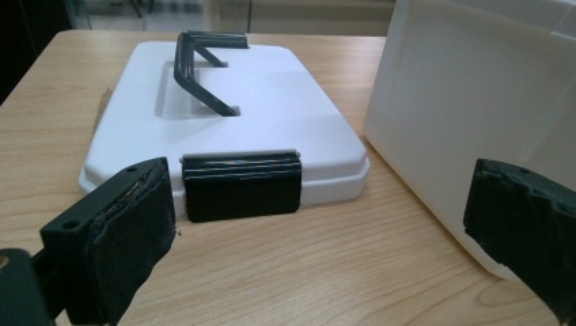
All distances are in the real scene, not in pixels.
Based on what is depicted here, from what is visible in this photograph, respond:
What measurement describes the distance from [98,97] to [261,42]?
258 millimetres

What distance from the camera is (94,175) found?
0.15 metres

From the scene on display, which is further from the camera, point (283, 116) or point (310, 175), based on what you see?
point (283, 116)

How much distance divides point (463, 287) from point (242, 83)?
0.22 metres

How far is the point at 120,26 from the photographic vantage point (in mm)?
2441

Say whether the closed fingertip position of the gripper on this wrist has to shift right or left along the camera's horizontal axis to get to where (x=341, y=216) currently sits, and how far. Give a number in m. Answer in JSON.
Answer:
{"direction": "right", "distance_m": 0.024}

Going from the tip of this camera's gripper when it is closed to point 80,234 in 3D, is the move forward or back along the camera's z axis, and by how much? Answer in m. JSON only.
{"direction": "back", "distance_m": 0.056}

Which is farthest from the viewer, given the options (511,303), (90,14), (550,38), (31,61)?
(90,14)

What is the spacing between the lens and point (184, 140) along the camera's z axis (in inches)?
7.13

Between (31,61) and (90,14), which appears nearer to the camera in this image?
(31,61)

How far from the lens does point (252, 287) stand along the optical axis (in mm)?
141

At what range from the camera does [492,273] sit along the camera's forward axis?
0.530ft

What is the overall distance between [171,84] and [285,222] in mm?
161

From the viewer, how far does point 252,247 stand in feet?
0.52

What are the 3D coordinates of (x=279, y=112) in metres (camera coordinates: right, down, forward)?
(-0.007, -0.039, 0.224)

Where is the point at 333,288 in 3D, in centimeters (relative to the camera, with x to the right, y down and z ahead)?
(2.3, 6.2, 14.6)

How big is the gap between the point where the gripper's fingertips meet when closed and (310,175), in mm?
67

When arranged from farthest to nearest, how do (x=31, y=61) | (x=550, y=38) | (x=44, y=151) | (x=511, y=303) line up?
(x=31, y=61) > (x=44, y=151) > (x=511, y=303) > (x=550, y=38)

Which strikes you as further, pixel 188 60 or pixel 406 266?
pixel 188 60

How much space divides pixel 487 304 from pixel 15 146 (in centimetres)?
30.4

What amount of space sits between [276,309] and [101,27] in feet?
9.60

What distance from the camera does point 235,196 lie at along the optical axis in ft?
0.55

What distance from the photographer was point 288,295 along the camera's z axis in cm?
14.0

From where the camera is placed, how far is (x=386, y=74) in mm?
217

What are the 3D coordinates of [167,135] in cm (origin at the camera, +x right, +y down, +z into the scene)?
(-7.5, -1.8, 18.4)

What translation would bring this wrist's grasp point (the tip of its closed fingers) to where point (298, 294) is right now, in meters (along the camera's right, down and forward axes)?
(-0.005, 0.055, 0.028)

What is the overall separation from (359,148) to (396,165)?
0.04 metres
